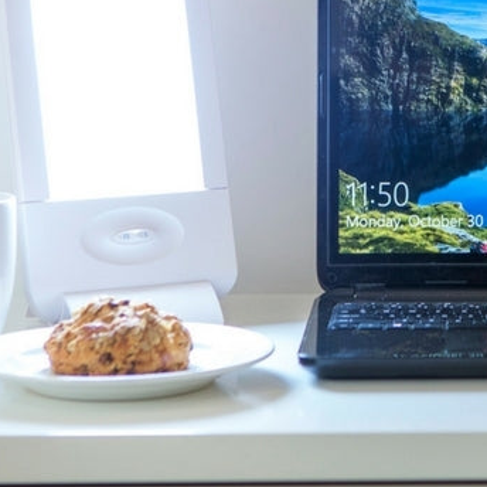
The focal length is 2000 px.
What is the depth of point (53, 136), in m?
1.522
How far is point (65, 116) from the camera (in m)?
1.528
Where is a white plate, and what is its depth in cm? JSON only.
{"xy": [41, 380], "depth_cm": 130.7}
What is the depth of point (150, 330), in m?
1.337
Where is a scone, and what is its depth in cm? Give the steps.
Position in the image: (118, 340)
Opposite edges: (46, 341), (190, 339)
Apparent size = √((190 − 46)² + (341 − 339)²) = 144 px
Physical size ≈ 9.6 cm
Depth = focal length × physical size / apparent size = 2000 × 9.6 / 144 = 133.3 cm
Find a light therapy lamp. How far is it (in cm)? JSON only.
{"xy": [115, 91], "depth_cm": 154.1}
